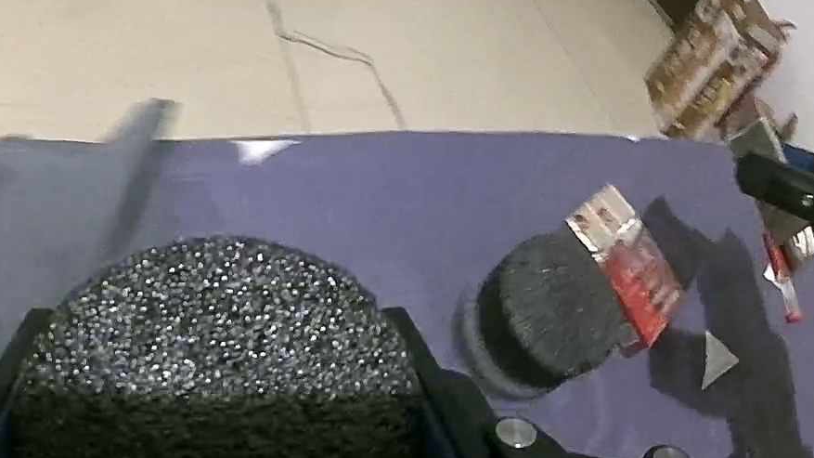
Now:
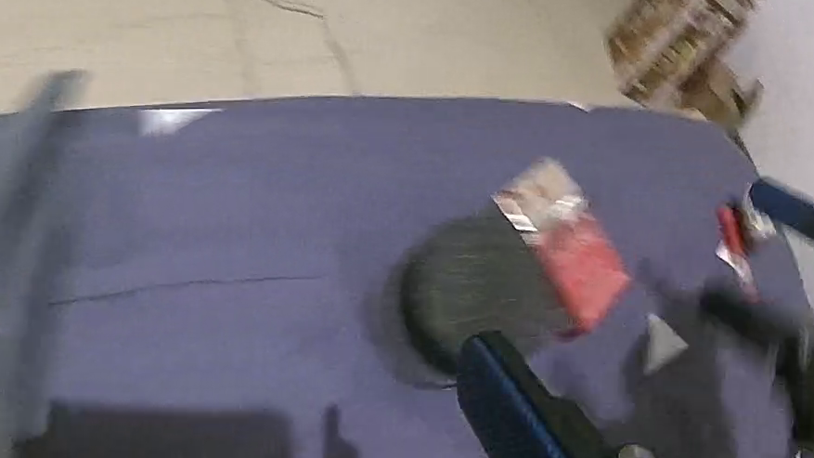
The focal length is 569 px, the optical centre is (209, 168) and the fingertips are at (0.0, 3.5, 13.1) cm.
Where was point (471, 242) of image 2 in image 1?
[547, 259]
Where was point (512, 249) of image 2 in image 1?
[584, 266]
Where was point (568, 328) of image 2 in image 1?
[633, 342]
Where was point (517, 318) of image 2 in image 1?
[589, 331]
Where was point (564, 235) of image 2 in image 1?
[628, 255]
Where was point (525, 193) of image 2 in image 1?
[592, 217]
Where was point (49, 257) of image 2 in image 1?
[147, 278]
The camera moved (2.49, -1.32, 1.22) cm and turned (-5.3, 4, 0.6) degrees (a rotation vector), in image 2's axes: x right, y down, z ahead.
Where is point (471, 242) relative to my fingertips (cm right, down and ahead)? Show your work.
Match in image 1: (547, 259)
Lens distortion: too large to triangulate
Depth by eye ~ 21.6 cm
Right of the camera ~ 10.8 cm
Down from the camera ~ 3.0 cm
From the fingertips = (right, down, depth) - fingertips = (10.8, 3.0, 21.6) - (0.0, 3.5, 13.1) = (10.8, -0.5, 8.5) cm
Between the fingers? no
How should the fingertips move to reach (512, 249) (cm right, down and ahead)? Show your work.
Match in image 1: (584, 266)
Lens distortion: too large to triangulate
Depth by eye ~ 21.7 cm
Right of the camera ~ 13.0 cm
Down from the camera ~ 3.5 cm
From the fingertips = (right, down, depth) - fingertips = (13.0, 3.5, 21.7) - (0.0, 3.5, 13.1) = (13.0, 0.0, 8.6) cm
Between the fingers? no
